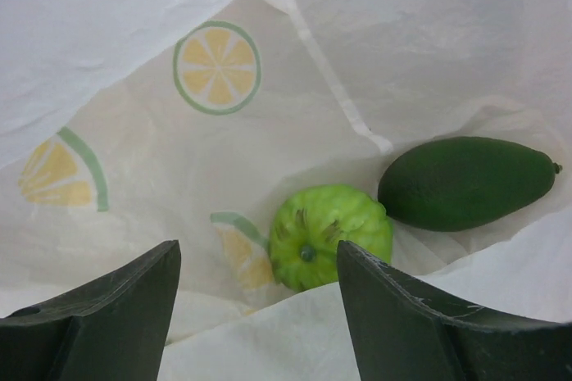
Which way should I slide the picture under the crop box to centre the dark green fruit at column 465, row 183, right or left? left
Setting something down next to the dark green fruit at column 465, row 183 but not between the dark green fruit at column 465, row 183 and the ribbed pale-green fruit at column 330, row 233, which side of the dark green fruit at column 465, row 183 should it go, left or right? right
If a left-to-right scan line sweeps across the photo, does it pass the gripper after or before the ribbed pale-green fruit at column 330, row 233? before
